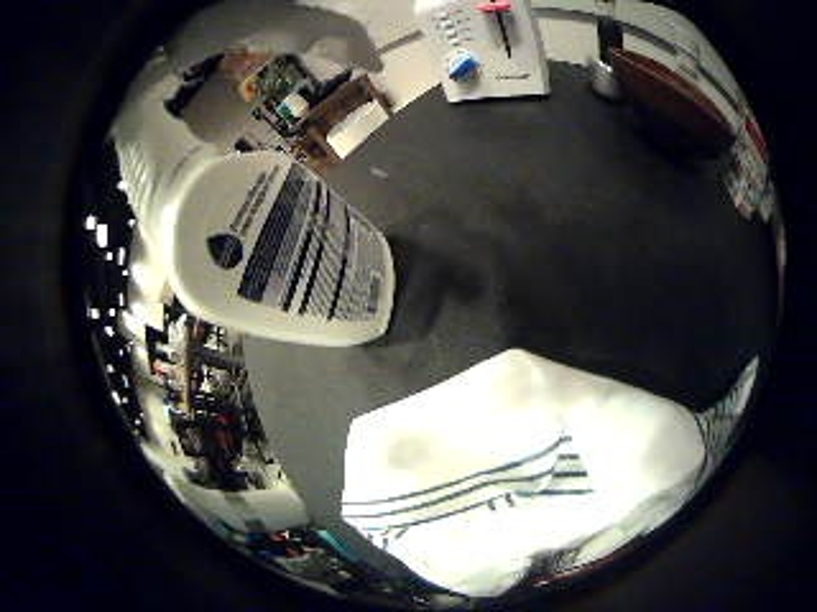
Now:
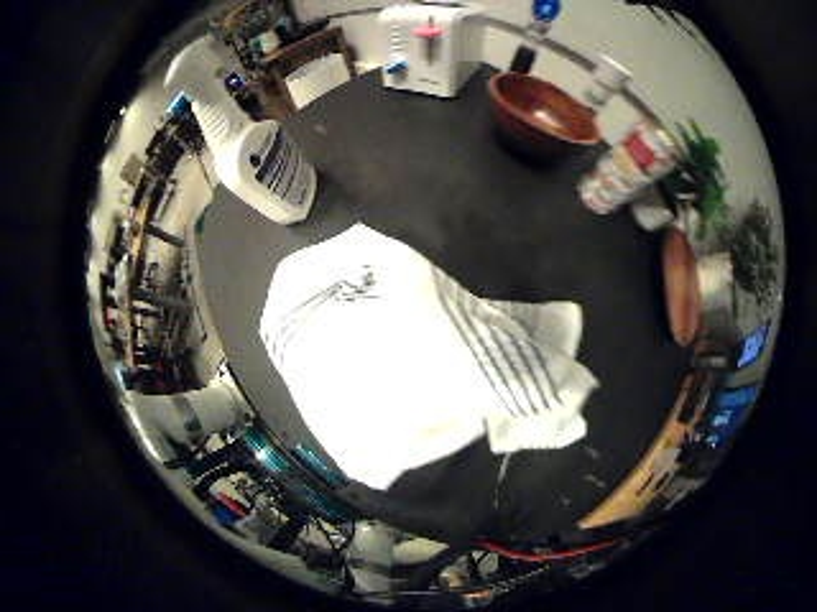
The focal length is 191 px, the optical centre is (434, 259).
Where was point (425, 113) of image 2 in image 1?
[527, 119]
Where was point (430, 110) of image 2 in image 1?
[532, 115]
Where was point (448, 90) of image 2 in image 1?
[542, 84]
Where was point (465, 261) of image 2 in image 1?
[684, 362]
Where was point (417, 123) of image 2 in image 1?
[527, 133]
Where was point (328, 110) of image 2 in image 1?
[382, 148]
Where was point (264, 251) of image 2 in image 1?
[324, 378]
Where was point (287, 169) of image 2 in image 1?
[327, 252]
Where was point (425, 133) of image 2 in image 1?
[549, 145]
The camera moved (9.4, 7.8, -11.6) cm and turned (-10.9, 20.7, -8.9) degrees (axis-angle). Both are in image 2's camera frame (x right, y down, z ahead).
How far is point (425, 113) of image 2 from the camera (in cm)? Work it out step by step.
Same point in image 1: (527, 119)
Lens distortion: too large to triangulate
Depth by eye: about 30.5 cm
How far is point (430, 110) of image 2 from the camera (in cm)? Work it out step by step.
Same point in image 1: (532, 115)
Lens distortion: too large to triangulate
Depth by eye: about 30.8 cm
